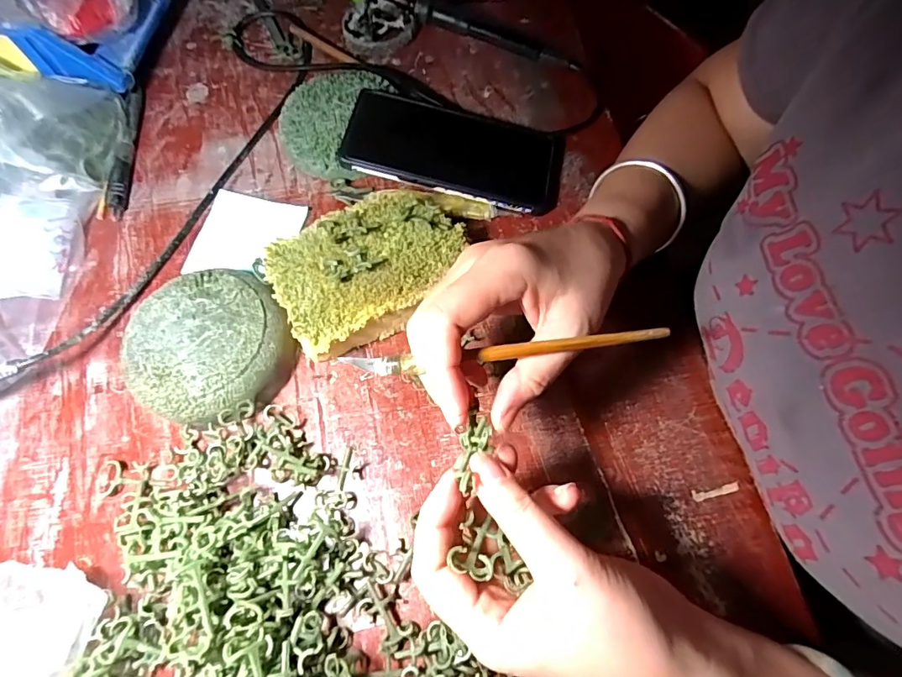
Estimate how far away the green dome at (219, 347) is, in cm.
32.4
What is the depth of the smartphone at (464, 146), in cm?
38.7
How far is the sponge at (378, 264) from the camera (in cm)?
34.1
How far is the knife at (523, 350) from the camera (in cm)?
23.6
